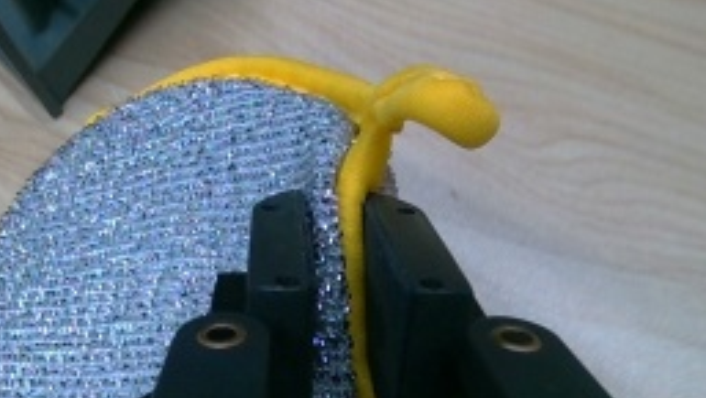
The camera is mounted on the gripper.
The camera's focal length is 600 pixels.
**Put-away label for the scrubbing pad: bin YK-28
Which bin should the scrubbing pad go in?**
The scrubbing pad should go in bin YK-28.

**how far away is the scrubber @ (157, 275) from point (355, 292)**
3.8 centimeters

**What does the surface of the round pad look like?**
It has a ribbed, woven texture with shiny, glittery threads.

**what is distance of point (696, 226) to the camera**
17.2 centimeters

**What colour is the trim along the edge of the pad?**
Bright yellow.

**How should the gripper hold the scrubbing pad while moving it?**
Keep a firm but gentle pinch on its edge so the soft pad doesn't slip or twist.

